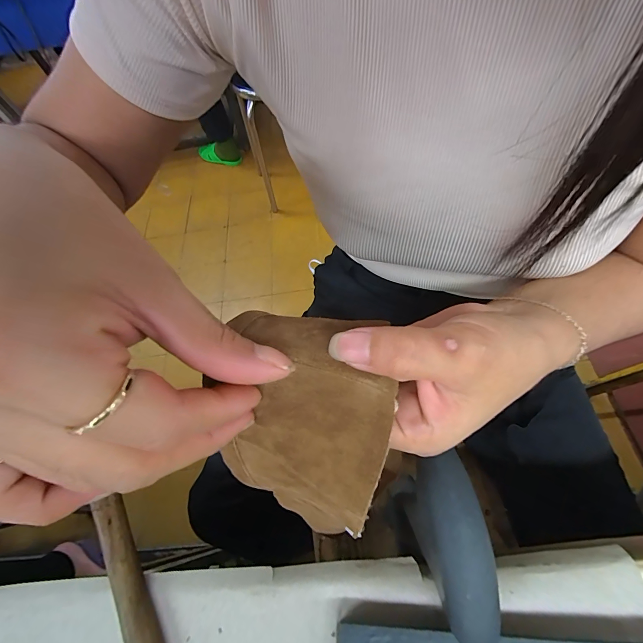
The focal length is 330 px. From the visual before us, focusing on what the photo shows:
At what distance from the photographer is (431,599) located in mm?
248

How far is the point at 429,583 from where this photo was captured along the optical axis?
254mm

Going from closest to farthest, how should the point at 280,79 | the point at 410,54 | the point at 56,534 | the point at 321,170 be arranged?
the point at 410,54 → the point at 280,79 → the point at 321,170 → the point at 56,534

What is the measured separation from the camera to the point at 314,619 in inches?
9.99

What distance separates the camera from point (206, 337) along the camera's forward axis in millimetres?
110

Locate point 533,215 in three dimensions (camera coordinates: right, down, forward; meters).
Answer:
(0.122, -0.061, 0.190)

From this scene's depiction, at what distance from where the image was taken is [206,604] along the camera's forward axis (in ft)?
0.873

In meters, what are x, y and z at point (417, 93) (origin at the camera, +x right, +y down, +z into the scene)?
(0.051, -0.121, 0.175)

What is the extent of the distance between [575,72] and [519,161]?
0.040m

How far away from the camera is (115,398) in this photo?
81mm

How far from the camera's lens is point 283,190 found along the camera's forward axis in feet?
4.847

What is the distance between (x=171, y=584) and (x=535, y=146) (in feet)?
1.328

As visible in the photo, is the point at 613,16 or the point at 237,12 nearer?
the point at 613,16

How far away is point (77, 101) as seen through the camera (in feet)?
0.739

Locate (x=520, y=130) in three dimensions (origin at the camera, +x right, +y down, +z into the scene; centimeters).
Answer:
(10.1, -9.7, 16.7)

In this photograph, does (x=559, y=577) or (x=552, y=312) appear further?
(x=559, y=577)

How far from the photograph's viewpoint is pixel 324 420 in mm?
132

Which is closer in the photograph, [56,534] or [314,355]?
[314,355]

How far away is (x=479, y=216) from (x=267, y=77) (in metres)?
0.155

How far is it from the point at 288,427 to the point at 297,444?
10mm

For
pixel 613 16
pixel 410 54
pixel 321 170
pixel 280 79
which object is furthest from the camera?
pixel 321 170

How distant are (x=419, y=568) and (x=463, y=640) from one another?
55mm

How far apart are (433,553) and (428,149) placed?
0.269m
